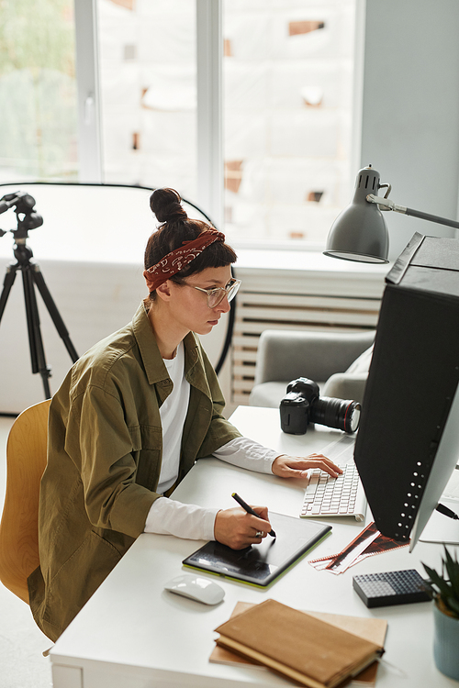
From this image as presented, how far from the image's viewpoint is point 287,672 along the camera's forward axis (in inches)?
29.8

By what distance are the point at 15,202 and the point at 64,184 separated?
2.45 feet

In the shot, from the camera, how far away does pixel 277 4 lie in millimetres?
3389

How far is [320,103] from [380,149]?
1.63ft

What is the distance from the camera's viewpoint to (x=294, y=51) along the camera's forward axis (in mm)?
3443

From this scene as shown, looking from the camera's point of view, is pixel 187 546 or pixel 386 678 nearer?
pixel 386 678

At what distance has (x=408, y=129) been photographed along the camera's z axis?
3.17 metres

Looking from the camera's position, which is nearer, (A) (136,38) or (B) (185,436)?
(B) (185,436)

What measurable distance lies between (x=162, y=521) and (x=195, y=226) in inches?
24.1

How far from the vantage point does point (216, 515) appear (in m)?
1.09

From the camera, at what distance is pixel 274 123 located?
354 centimetres

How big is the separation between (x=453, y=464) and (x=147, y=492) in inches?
21.0

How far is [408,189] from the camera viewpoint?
3230 mm

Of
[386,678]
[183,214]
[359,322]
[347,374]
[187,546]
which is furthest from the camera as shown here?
[359,322]

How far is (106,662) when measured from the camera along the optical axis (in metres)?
0.80

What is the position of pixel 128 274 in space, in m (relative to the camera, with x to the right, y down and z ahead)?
(-0.53, -0.36, 3.40)

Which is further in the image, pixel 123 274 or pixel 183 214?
pixel 123 274

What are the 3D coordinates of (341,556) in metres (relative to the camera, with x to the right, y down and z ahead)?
(0.18, 0.35, 1.06)

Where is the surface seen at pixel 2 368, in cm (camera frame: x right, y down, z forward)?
(-127, 14, 364)

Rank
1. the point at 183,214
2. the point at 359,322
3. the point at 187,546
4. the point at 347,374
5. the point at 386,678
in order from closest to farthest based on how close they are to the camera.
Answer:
the point at 386,678
the point at 187,546
the point at 183,214
the point at 347,374
the point at 359,322

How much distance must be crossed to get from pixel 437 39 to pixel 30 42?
2222 mm

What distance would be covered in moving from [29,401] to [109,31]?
2.09 meters

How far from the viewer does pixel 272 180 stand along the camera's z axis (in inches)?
142
